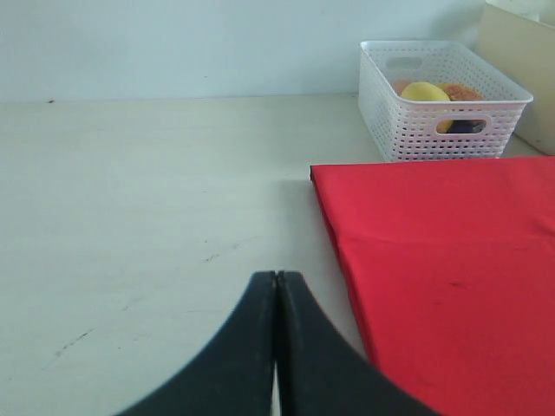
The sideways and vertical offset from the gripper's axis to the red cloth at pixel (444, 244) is 14.7 cm right and 10.7 cm down.
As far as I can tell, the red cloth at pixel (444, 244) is 37.8 cm from the camera.
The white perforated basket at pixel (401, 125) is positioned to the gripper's right.
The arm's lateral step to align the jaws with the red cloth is 14.7 cm right.
